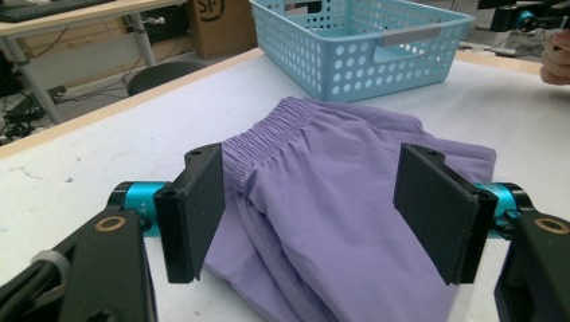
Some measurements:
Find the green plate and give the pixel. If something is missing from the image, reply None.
None
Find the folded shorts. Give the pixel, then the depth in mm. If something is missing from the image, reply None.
(323, 222), 216 mm
